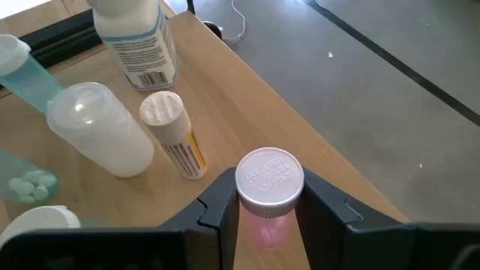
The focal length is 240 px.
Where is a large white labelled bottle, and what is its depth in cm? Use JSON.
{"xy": [130, 22], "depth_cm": 14.5}
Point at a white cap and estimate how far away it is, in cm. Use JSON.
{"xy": [268, 172], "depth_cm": 9.2}
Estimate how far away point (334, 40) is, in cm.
163.8
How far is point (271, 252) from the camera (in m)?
0.14
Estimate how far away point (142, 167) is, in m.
0.16
